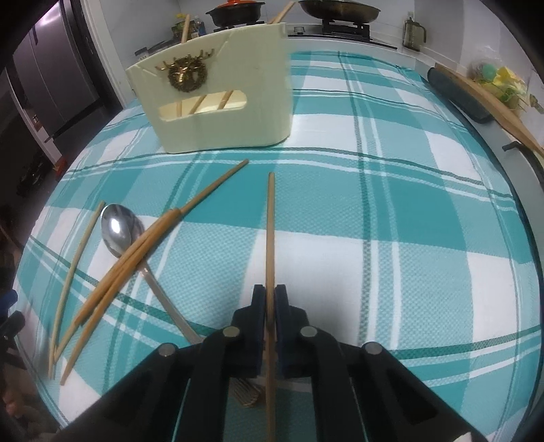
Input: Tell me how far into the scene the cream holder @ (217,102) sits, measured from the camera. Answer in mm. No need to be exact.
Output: The camera is 165 mm from the cream holder @ (217,102).
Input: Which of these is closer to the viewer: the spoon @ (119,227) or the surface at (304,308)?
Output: The closer one is the surface at (304,308).
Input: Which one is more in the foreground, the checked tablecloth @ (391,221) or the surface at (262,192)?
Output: Closer: the checked tablecloth @ (391,221)
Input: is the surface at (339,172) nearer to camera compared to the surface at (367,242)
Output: no
